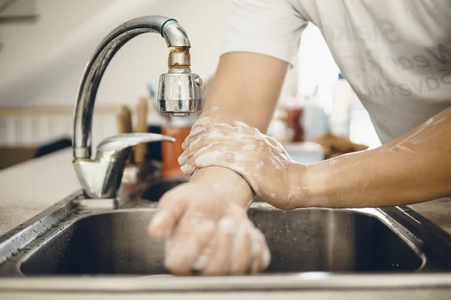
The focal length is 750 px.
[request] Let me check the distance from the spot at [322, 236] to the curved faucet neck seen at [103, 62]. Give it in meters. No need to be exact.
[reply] ~0.38 meters
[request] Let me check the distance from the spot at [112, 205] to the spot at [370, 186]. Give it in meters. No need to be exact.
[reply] ~0.37 meters
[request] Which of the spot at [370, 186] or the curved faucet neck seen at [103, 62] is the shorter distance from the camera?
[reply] The spot at [370, 186]
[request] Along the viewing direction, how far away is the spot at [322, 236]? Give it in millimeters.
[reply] ~1029 millimeters
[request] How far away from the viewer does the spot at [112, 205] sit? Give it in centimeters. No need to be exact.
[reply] ~105 centimeters
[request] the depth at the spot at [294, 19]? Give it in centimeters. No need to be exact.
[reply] ~110 centimeters
